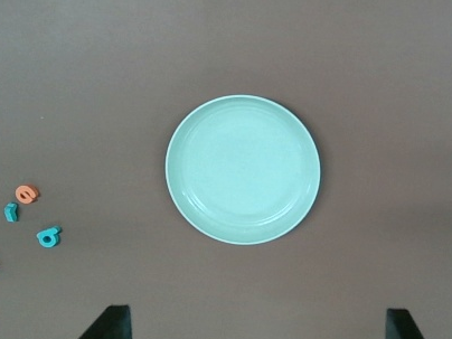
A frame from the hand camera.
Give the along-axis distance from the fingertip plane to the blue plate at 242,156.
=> In the gripper's forward direction, the gap from the tips to the blue plate at 242,156 measures 16.3 in.
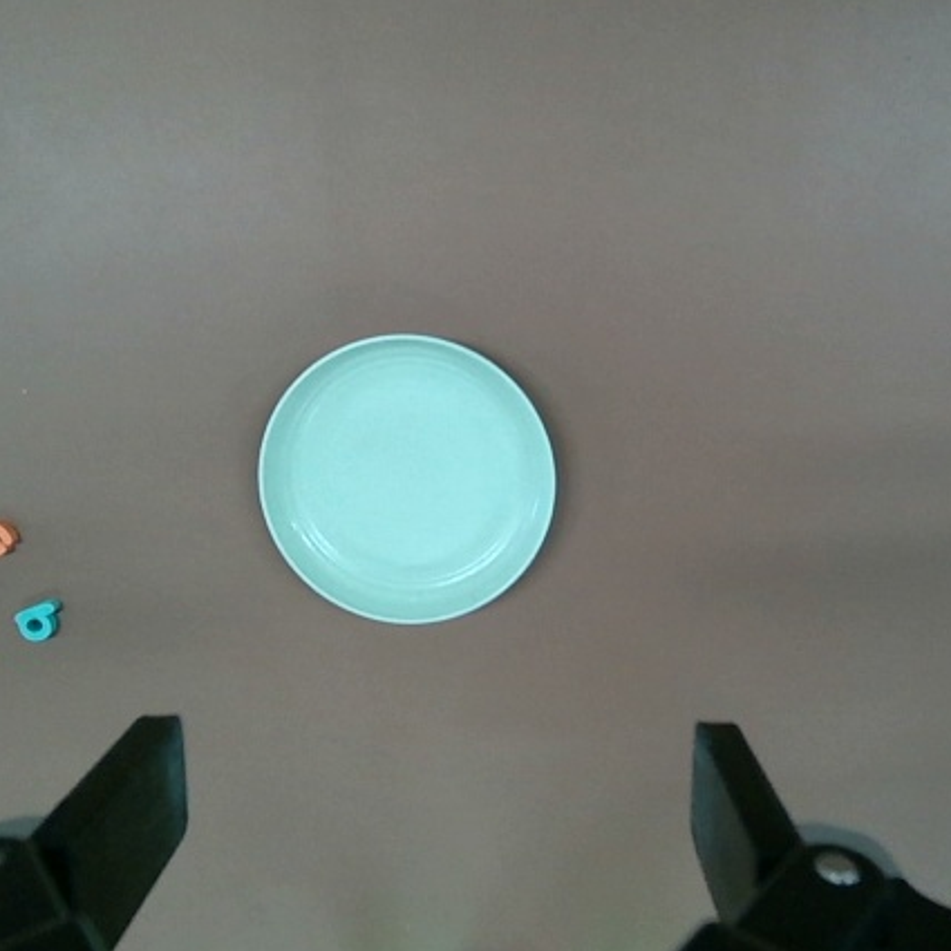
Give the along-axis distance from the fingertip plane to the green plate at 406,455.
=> In the gripper's forward direction, the gap from the tips to the green plate at 406,455 measures 17.1 in.
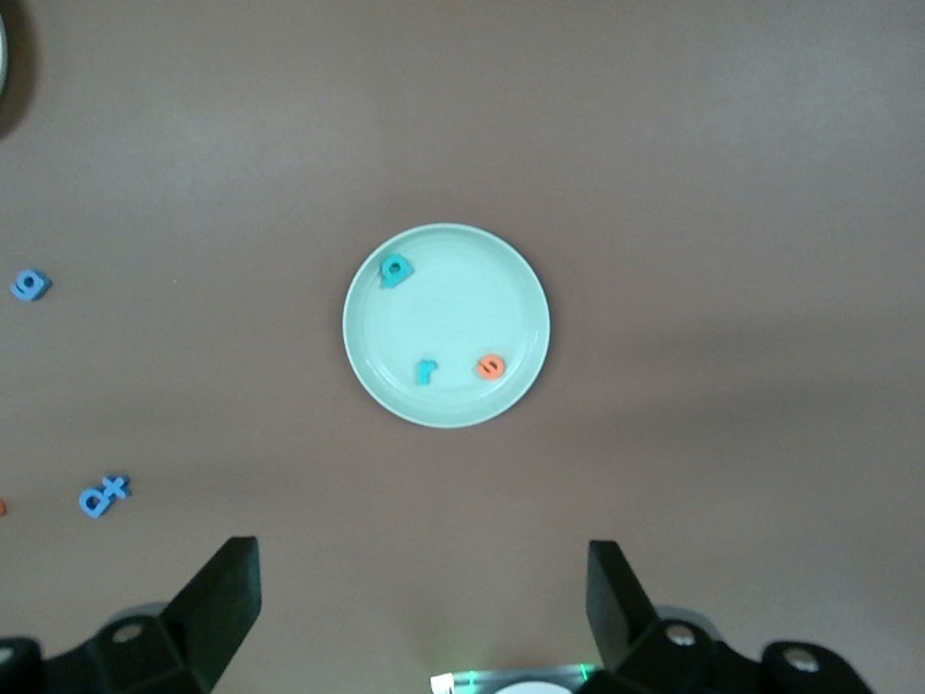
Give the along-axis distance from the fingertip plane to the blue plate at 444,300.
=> In the gripper's forward direction, the gap from the tips to the blue plate at 444,300 measures 15.7 in.
